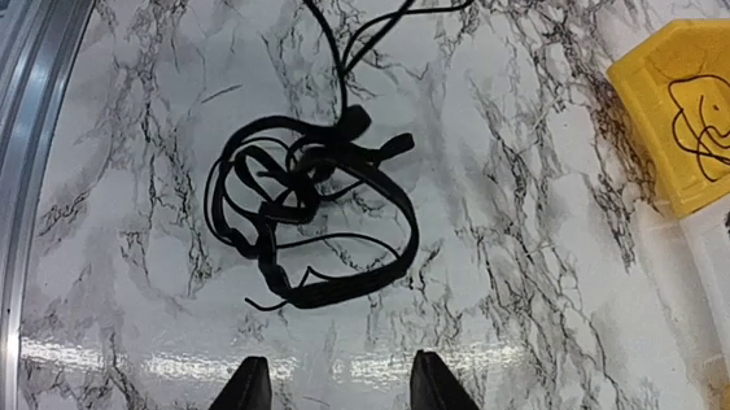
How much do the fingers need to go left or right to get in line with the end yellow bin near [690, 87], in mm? right: 316
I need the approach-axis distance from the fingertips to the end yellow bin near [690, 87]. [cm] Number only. 24.2
